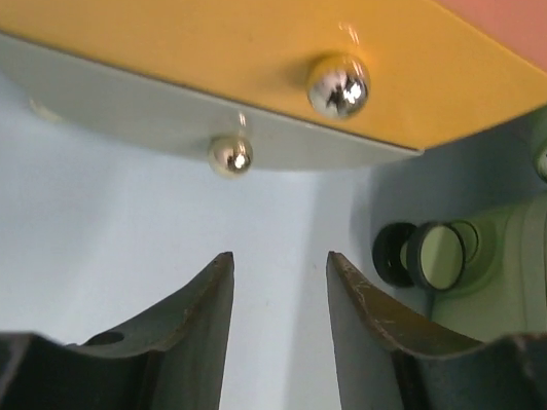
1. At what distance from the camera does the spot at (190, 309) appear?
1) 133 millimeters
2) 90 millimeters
2
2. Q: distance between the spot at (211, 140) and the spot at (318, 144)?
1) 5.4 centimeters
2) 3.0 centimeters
1
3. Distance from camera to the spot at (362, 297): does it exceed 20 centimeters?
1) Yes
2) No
2
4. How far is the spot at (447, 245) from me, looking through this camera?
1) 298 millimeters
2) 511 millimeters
1
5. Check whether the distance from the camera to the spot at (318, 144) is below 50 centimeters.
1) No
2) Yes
2
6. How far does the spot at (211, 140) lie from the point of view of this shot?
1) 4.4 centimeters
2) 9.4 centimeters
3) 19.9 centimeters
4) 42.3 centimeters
3
